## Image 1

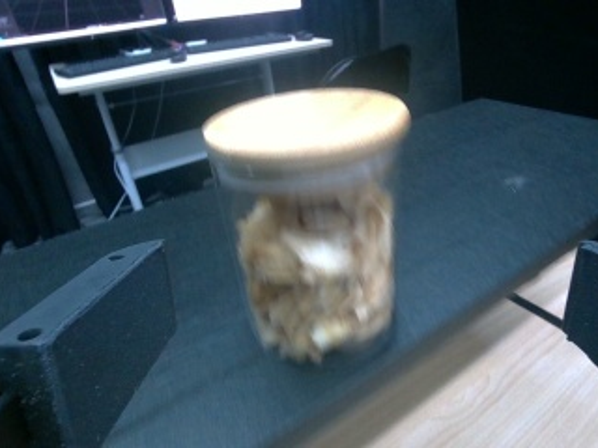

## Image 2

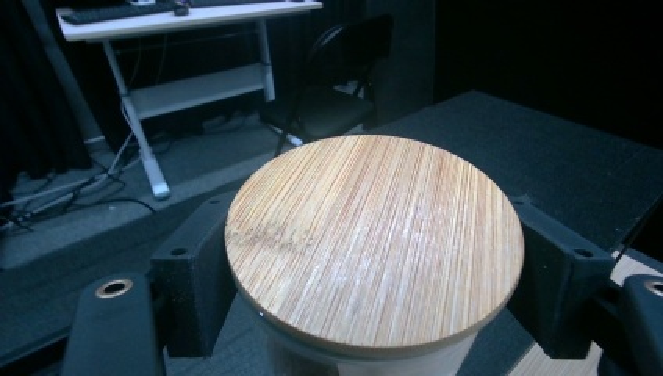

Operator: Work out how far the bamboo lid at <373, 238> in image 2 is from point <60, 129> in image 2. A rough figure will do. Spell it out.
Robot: two hundred twenty-two centimetres
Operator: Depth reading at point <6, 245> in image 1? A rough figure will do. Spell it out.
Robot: two hundred eight centimetres
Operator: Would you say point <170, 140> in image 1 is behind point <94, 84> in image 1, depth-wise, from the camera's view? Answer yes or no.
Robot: yes
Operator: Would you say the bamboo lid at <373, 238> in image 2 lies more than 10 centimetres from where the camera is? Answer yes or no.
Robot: no
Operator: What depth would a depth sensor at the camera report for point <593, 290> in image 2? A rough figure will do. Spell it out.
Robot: seven centimetres
